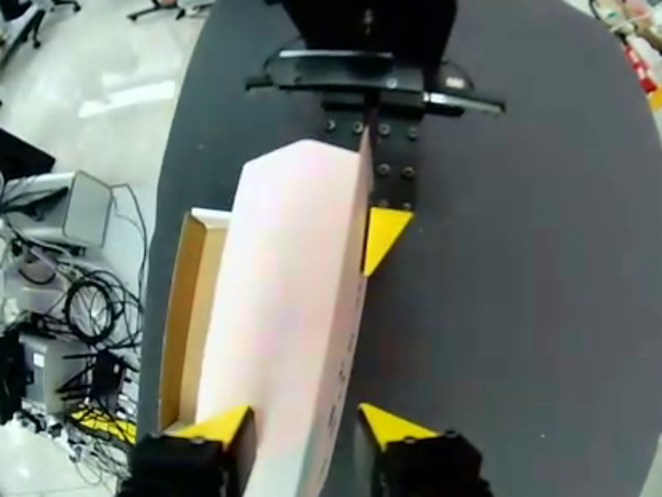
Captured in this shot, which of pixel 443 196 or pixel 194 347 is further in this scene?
pixel 443 196

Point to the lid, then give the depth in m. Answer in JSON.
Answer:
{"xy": [286, 302], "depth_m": 0.122}

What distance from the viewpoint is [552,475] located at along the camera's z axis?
252mm

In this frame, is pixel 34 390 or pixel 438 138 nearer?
pixel 438 138

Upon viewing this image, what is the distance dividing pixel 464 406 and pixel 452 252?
14.3cm

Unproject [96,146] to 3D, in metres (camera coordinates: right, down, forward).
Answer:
(-1.000, -0.473, 1.157)

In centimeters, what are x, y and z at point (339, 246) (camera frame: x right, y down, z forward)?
(0.3, -0.1, 12.3)

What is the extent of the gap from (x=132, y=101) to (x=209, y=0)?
0.601m

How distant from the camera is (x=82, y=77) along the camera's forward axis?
1250 mm

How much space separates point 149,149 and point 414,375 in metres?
1.264

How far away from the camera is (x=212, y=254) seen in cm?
29.1

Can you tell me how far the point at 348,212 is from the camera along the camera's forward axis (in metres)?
0.124

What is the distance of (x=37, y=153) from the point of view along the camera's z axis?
101.9 centimetres

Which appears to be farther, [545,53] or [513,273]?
[545,53]

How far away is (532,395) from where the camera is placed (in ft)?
0.886

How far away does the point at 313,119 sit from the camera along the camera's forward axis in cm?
31.8

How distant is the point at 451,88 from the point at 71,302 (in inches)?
49.08

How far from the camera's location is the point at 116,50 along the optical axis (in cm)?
127.1
